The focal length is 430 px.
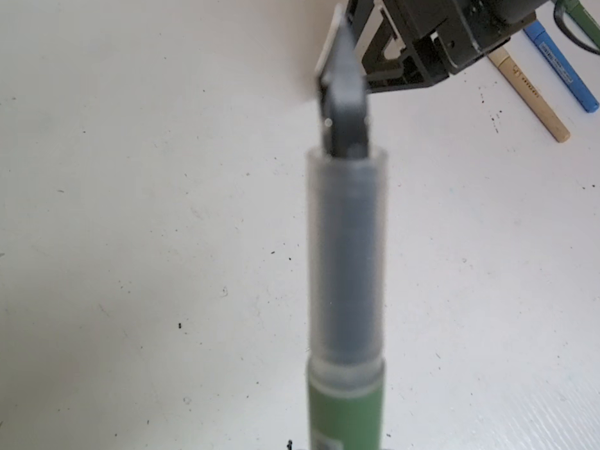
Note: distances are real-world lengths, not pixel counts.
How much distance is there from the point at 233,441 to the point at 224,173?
0.458 ft

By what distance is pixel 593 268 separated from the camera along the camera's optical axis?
29.6 centimetres

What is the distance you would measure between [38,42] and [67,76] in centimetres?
2.7

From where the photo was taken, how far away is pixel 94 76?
275 millimetres

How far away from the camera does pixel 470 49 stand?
18.4 cm

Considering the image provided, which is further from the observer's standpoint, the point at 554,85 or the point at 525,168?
the point at 554,85

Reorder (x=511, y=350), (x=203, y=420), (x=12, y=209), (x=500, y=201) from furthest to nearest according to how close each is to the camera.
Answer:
(x=500, y=201)
(x=511, y=350)
(x=12, y=209)
(x=203, y=420)

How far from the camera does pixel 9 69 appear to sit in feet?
0.87

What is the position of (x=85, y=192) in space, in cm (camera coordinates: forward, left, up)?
(24.7, 11.4, 1.6)

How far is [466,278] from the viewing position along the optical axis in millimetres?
272

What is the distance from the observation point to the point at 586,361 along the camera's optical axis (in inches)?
10.47

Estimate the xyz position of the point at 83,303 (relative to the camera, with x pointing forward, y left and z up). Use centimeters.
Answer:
(22.6, 10.5, -3.7)

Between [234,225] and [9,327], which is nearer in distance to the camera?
[9,327]

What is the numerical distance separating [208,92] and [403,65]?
13.2cm

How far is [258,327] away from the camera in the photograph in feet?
0.78

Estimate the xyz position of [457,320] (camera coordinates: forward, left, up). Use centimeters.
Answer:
(26.0, -10.0, -5.6)

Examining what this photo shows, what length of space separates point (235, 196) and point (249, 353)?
86mm

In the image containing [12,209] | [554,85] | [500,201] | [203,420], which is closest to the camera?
[203,420]

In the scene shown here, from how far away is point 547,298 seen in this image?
278 millimetres

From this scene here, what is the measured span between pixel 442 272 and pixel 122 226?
19.1 centimetres

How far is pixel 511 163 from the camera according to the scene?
0.32 meters

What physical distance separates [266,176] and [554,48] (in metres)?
0.29
